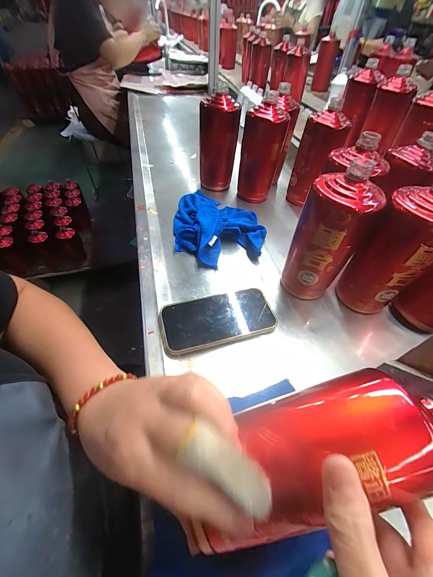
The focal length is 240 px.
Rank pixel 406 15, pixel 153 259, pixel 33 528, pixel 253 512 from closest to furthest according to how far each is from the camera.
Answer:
pixel 253 512 → pixel 33 528 → pixel 153 259 → pixel 406 15

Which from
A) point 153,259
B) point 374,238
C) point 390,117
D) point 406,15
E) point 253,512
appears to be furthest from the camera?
point 406,15

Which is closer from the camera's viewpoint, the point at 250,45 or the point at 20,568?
the point at 20,568

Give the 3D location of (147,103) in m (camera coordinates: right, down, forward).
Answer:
(-0.283, -0.760, 1.005)

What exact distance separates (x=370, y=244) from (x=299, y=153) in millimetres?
289

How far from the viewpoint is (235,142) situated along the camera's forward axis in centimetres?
55.1

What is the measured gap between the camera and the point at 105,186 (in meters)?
1.738

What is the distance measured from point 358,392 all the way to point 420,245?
18.9 centimetres

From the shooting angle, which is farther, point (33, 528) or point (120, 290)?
point (120, 290)

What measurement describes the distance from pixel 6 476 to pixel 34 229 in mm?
1166

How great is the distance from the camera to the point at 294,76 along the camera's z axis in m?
0.931

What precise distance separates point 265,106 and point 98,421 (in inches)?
21.33

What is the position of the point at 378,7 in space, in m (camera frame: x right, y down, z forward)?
(0.635, -1.102, 0.959)

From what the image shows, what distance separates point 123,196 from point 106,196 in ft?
0.464

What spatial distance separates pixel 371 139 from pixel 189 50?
5.278 feet

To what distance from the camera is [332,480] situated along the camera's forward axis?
0.127 m

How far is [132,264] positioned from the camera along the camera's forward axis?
118.8 centimetres

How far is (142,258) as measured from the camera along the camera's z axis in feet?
1.405

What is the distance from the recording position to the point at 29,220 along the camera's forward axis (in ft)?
3.563

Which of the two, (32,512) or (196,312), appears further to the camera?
(196,312)

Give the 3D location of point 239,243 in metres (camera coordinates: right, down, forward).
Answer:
(0.044, -0.086, 0.470)

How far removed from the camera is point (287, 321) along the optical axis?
1.206 feet

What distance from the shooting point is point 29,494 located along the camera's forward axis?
0.524 feet
